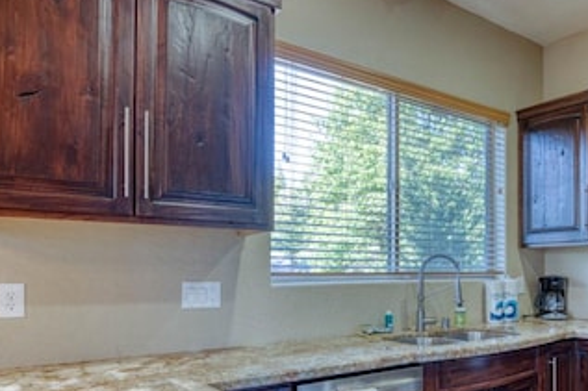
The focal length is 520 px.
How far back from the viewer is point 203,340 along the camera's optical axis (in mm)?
2315

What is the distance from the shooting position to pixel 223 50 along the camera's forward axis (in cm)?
213

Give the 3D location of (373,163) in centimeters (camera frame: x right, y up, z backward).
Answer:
(48, 17, -303)

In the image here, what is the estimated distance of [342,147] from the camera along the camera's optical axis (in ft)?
9.56

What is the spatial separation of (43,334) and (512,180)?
315 centimetres

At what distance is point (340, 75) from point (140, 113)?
4.37 feet

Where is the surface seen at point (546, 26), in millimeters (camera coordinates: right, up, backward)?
(1832, 1198, -3777)

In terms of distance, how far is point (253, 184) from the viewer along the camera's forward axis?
214cm

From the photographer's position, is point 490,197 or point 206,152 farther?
point 490,197

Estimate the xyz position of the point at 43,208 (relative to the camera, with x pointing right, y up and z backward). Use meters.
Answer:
(-0.79, -0.05, -1.75)

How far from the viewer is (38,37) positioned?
1.81 metres

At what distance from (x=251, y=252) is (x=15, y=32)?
1.24m

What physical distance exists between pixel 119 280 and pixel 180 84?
0.83 m

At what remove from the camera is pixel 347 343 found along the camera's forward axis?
2.44 m

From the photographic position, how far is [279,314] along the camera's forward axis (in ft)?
8.30

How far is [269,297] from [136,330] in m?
0.64

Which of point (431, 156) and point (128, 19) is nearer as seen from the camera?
point (128, 19)

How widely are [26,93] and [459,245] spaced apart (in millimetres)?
2593

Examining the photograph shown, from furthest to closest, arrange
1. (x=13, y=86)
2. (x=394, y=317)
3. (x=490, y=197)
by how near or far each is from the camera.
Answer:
(x=490, y=197) > (x=394, y=317) > (x=13, y=86)

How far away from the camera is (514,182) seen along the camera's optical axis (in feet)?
12.3

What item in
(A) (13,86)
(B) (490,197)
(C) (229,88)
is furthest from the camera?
(B) (490,197)

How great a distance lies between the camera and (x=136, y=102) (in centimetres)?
193
